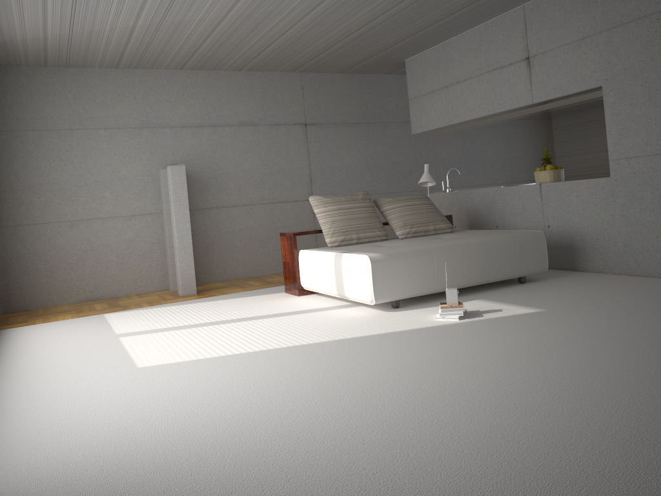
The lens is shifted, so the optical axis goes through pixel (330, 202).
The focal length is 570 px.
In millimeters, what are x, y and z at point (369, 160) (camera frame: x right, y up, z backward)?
(662, 709, -9671)

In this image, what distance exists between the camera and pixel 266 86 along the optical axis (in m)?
8.90

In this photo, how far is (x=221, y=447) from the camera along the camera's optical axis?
2462mm

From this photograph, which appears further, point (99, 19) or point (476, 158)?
point (476, 158)

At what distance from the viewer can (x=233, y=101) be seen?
8.65 meters

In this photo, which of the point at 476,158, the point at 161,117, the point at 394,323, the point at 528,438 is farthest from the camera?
the point at 476,158

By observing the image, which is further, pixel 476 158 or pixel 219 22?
pixel 476 158

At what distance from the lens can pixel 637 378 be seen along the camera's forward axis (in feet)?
9.31

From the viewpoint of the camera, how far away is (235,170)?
862 centimetres

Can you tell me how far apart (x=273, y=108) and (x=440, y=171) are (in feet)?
10.9

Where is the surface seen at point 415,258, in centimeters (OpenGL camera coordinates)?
(77, -51, -521)

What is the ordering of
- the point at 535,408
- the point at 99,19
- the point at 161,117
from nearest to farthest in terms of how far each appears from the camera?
1. the point at 535,408
2. the point at 99,19
3. the point at 161,117

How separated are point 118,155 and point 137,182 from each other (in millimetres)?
450

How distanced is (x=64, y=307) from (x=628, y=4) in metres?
7.27

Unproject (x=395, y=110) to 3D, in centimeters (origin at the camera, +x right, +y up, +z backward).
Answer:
(113, 159, -994)

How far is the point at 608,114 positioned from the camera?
19.3 ft

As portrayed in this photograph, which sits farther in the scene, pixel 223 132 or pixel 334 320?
pixel 223 132

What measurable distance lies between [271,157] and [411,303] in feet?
13.9

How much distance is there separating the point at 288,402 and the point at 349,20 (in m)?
4.98

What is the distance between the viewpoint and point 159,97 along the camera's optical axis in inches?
321

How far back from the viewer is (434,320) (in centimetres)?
458

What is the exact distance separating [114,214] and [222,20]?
3.16 metres

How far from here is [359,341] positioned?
13.5 feet
